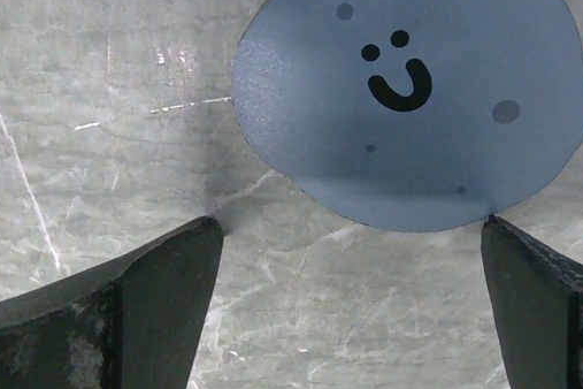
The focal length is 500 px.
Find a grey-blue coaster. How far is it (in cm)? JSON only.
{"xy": [411, 86], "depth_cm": 11.8}
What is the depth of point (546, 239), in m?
0.156
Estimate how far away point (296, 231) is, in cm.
15.3
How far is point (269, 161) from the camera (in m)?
0.133
